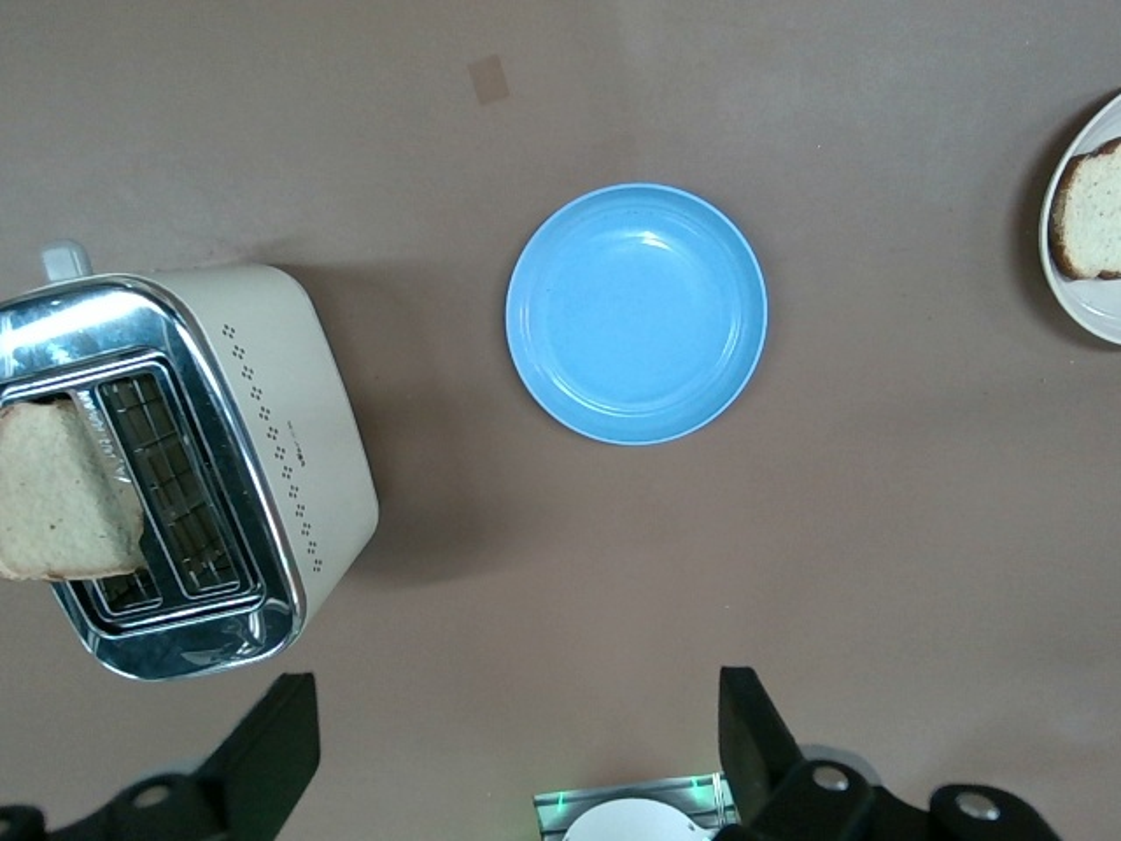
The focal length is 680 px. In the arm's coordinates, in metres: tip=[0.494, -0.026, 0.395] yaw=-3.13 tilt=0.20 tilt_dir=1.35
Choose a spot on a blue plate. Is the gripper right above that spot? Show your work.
Blue plate: at (636, 302)
Where the gripper would land: (574, 366)
Error right in the picture ≈ 0.050 m
Error up in the picture ≈ 0.048 m
Picture right, in the arm's axes = (cos(yaw), sin(yaw)) = (cos(-3.13), sin(-3.13)) = (-1.000, -0.012)
Picture up, in the arm's axes = (-sin(yaw), cos(yaw)) = (0.012, -1.000)
Move = error right · picture right + error up · picture up = 0.050 · (-1.000, -0.012) + 0.048 · (0.012, -1.000) = (-0.049, -0.049) m
Target = tip + move = (0.494, -0.026) + (-0.049, -0.049) = (0.445, -0.075) m
Length of the move = √((-0.049)² + (-0.049)²) = 0.069 m
Lined up (within 0.02 m)? 0.069 ≥ 0.02, so no
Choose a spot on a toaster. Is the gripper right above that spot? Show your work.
Toaster: at (200, 375)
Where the gripper would land: (574, 366)
Error right in the picture ≈ -0.203 m
Error up in the picture ≈ 0.032 m
Picture right, in the arm's axes = (cos(yaw), sin(yaw)) = (cos(-3.13), sin(-3.13)) = (-1.000, -0.012)
Picture up, in the arm's axes = (-sin(yaw), cos(yaw)) = (0.012, -1.000)
Move = error right · picture right + error up · picture up = -0.203 · (-1.000, -0.012) + 0.032 · (0.012, -1.000) = (0.203, -0.030) m
Target = tip + move = (0.494, -0.026) + (0.203, -0.030) = (0.697, -0.056) m
Length of the move = √(0.203² + (-0.030)²) = 0.205 m
Lined up (within 0.02 m)? 0.205 ≥ 0.02, so no
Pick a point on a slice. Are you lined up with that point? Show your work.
Slice: at (72, 521)
Where the gripper would land: (574, 366)
Error right in the picture ≈ -0.280 m
Error up in the picture ≈ -0.047 m
Picture right, in the arm's axes = (cos(yaw), sin(yaw)) = (cos(-3.13), sin(-3.13)) = (-1.000, -0.012)
Picture up, in the arm's axes = (-sin(yaw), cos(yaw)) = (0.012, -1.000)
Move = error right · picture right + error up · picture up = -0.280 · (-1.000, -0.012) + (-0.047) · (0.012, -1.000) = (0.279, 0.050) m
Target = tip + move = (0.494, -0.026) + (0.279, 0.050) = (0.773, 0.024) m
Length of the move = √(0.279² + 0.050²) = 0.283 m
Lined up (within 0.02 m)? 0.283 ≥ 0.02, so no
